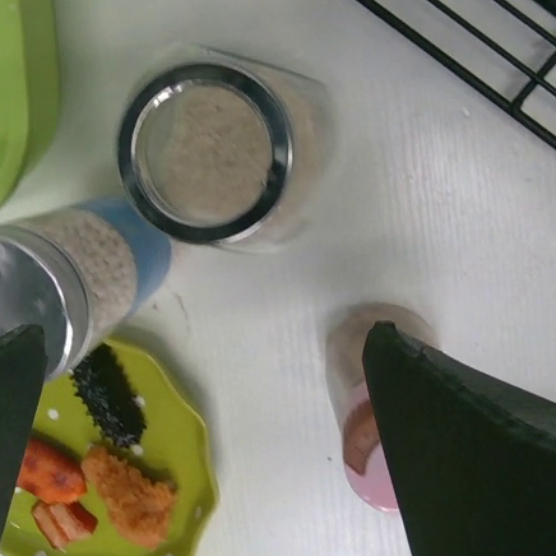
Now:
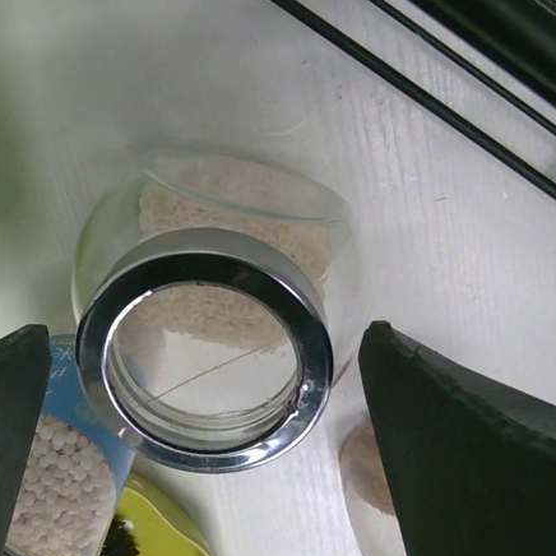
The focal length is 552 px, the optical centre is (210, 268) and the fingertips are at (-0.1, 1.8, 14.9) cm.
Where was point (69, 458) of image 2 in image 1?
[108, 246]
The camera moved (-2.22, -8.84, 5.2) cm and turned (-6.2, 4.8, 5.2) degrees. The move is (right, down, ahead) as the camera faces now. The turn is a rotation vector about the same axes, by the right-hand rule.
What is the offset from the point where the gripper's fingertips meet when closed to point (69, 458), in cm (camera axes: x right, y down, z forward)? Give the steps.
Match in image 1: (108, 246)
Lens distortion: small
Without the rotation = (108, 246) rotated by (6.2, -4.8, -5.2) degrees = (54, 197)
Parallax in y = 197 - 458 = -261 px
Pixels from centre = 197 - 268 = -71 px
Depth = (focal length · move down - pixels from centre · move ahead) / parallax = (552 · (-8.84) - (-71) · 5.2) / (-261) = (-4879.68 - (-369.2)) / (-261) = -4510.48 / (-261) = 17.3 cm
Right of the camera = (x - centre x) · depth / focal length = (69 - 210) · 17.3 / 552 = -4.4 cm
Down from the camera = (y - centre y) · depth / focal length = (458 - 268) · 17.3 / 552 = 6.0 cm
Offset = (right, down, depth) - fingertips = (-4.4, 6.0, 17.3) - (-0.1, 1.8, 14.9) = (-4.3, 4.2, 2.4) cm
Would closing now pinch that exact spot? no
